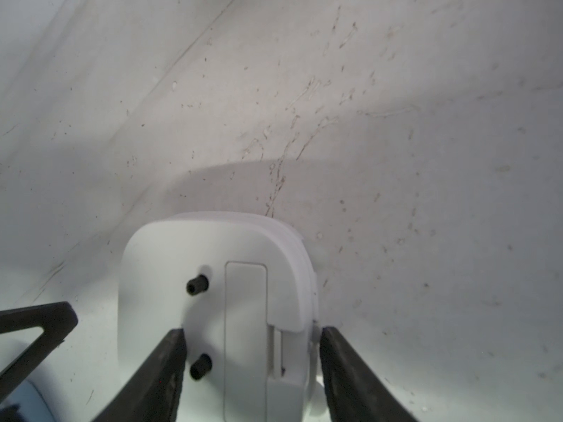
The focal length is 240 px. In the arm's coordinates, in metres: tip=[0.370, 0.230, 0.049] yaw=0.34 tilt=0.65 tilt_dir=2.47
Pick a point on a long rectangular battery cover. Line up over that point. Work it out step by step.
Long rectangular battery cover: at (246, 309)
Where the gripper would land: (252, 340)
Gap right in the image ~ 0.000 m
Gap up in the image ~ 0.014 m
Image right, in the arm's axes = (cos(yaw), sin(yaw)) = (cos(0.34), sin(0.34)) = (0.943, 0.333)
Image up, in the arm's axes = (-sin(yaw), cos(yaw)) = (-0.333, 0.943)
Move = gap right * image right + gap up * image up = 0.000 * (0.943, 0.333) + 0.014 * (-0.333, 0.943) = (-0.005, 0.013) m
Goal = tip + move = (0.370, 0.230) + (-0.005, 0.013) = (0.365, 0.243) m
Length of the move = sqrt((-0.005)**2 + 0.013**2) = 0.014 m
Lined up before moving (within 0.02 m)? 0.014 < 0.02, so yes
